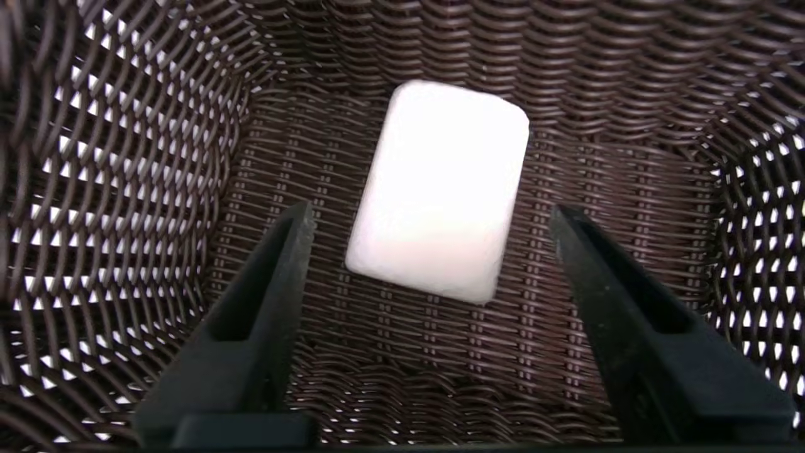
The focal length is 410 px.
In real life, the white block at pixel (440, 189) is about ninety-two millimetres long.
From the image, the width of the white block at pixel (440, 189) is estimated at sixty-six millimetres.
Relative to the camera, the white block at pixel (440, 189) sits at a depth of one hundred seventy-seven millimetres.
